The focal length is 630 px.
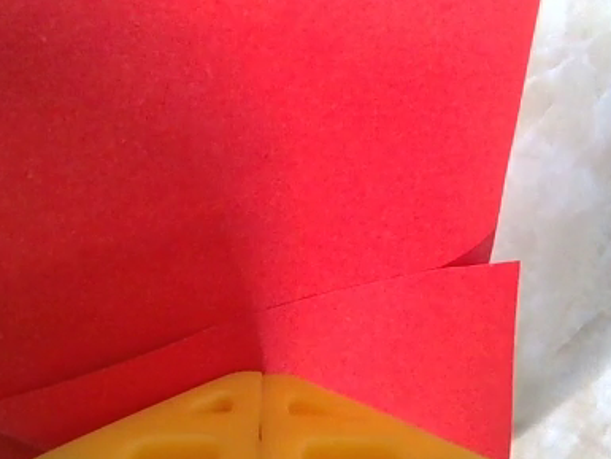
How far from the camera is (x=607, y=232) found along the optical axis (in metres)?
0.16

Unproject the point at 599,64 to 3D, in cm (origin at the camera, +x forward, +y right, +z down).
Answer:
(12.7, 5.9, -3.3)

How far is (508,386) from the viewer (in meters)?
0.15

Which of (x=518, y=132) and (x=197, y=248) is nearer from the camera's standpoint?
(x=197, y=248)

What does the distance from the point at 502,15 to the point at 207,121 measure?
0.06 metres

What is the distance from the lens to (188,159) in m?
0.07

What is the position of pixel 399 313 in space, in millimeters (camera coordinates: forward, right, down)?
(112, 16, 14)

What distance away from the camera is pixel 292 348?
0.10 metres

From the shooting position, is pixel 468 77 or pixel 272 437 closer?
pixel 272 437

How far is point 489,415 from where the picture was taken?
14.7cm

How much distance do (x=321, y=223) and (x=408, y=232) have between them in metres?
0.02

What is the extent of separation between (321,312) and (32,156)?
52 mm

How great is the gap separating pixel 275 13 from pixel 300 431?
0.05 m

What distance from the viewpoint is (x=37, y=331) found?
6.9 centimetres

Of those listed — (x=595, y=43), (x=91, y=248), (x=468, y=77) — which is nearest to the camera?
(x=91, y=248)

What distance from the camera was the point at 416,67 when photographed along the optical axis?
93 millimetres

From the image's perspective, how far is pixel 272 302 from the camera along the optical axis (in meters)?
0.09

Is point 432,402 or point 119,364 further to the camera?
point 432,402

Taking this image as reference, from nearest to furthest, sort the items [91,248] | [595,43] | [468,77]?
[91,248], [468,77], [595,43]

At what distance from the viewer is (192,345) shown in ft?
0.28

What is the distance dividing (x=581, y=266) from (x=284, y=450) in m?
0.11

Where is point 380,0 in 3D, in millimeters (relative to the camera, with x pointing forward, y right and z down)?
(84, 10, -31)
